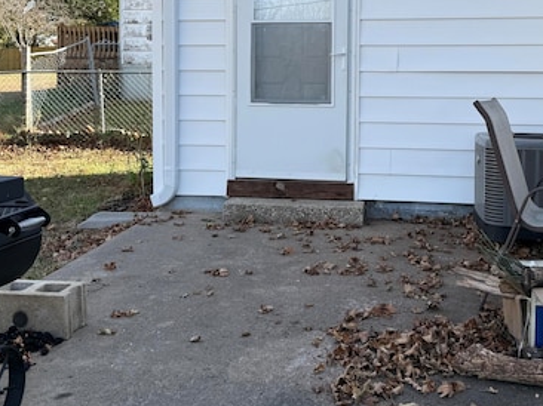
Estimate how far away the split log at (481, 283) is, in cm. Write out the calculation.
Endpoints: (456, 275), (516, 293)
Real size ≈ 27.7 cm
Apparent size = sqrt((516 - 456)^2 + (293 - 275)^2) = 63 px
Focal length ≈ 610 px
Distance = focal length * real size / apparent size = 610 * 27.7 / 63 = 268.2 cm
